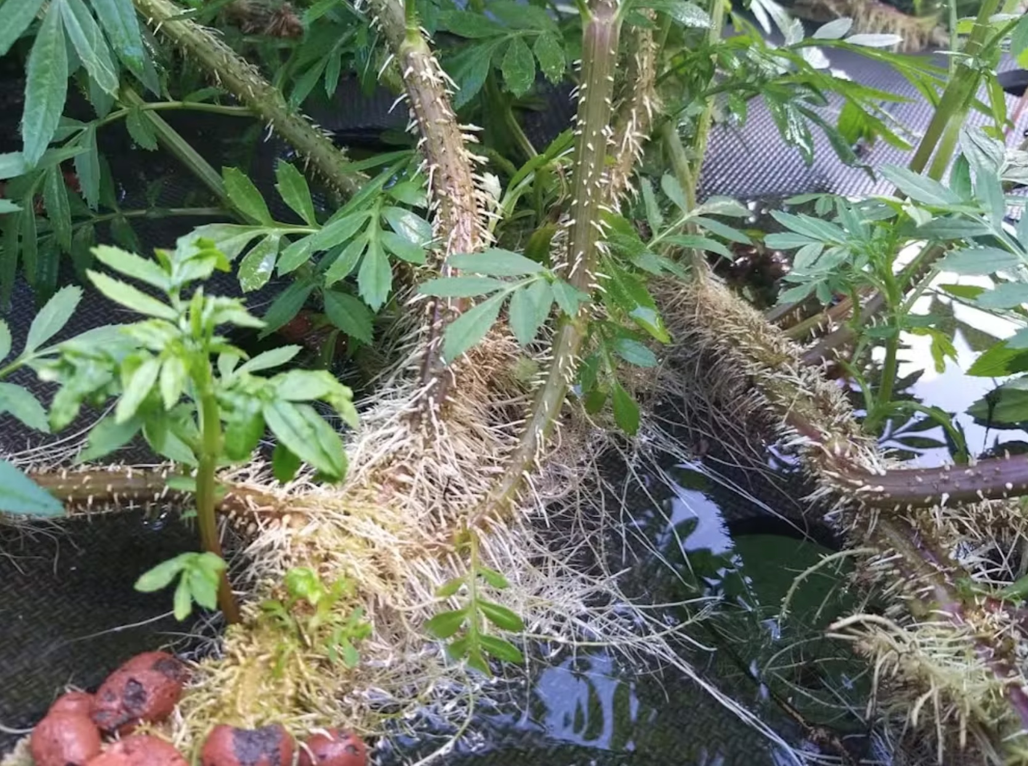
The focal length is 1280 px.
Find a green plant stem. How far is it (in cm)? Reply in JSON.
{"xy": [210, 489], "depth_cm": 23.0}
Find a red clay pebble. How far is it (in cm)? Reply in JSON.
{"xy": [140, 753], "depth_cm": 22.1}
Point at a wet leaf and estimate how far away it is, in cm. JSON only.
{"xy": [44, 87], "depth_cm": 27.1}
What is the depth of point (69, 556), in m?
0.289
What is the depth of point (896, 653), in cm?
26.3
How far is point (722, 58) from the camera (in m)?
0.360
